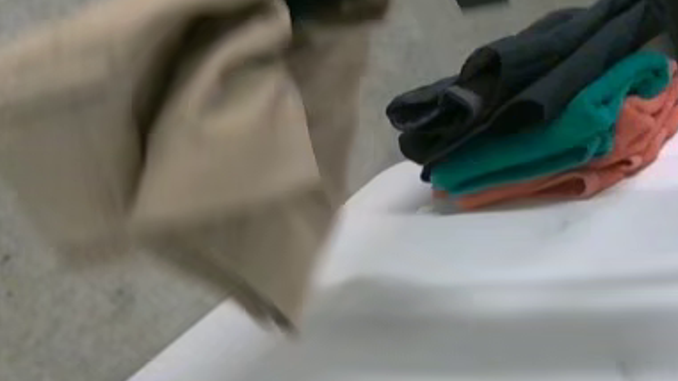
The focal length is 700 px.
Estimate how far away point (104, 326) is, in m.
0.696
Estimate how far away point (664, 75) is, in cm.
64.3
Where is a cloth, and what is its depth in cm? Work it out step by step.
Pixel: (520, 79)
Opposite edges: (513, 36), (553, 118)
Apparent size = sqrt((553 - 513)^2 + (118 - 36)^2) = 91 px
Physical size: about 7.9 cm
Depth = focal length * physical size / apparent size = 700 * 7.9 / 91 = 60.8 cm
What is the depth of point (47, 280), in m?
0.666
